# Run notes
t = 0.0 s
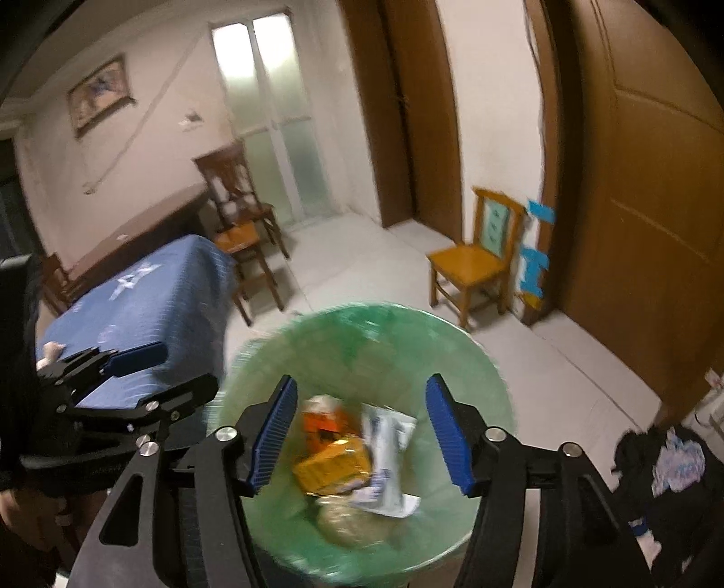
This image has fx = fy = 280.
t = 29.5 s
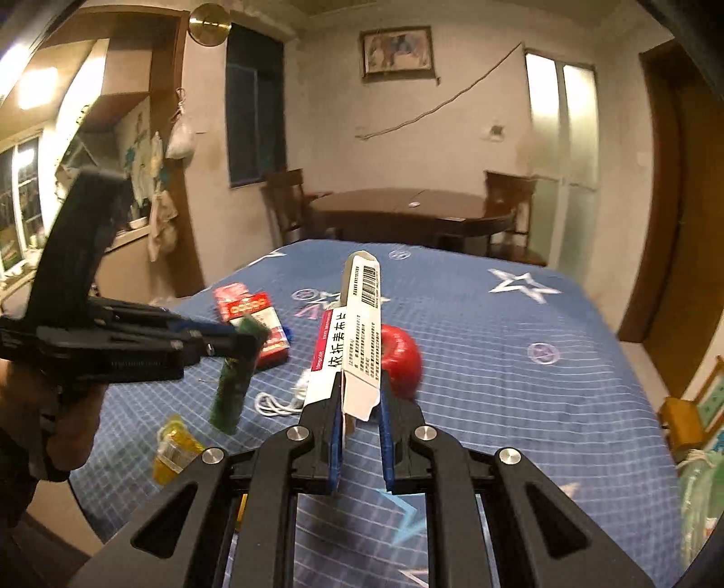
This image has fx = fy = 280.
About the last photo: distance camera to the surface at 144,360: 0.12 m
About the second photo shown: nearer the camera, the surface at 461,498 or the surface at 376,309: The surface at 461,498
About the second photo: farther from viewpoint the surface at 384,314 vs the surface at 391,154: The surface at 391,154
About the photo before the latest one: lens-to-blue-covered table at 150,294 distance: 0.39 m
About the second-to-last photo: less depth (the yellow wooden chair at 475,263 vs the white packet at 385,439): The white packet
